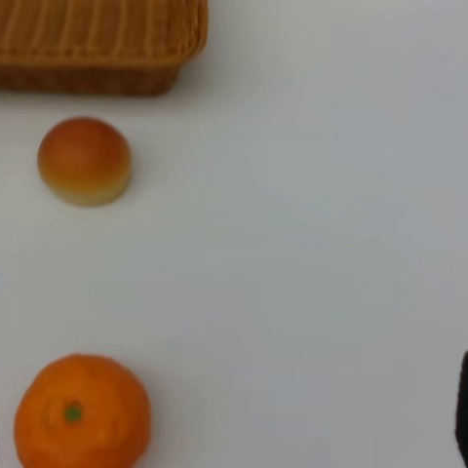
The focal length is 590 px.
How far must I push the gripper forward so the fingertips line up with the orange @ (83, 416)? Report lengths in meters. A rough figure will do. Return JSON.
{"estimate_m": 0.15}
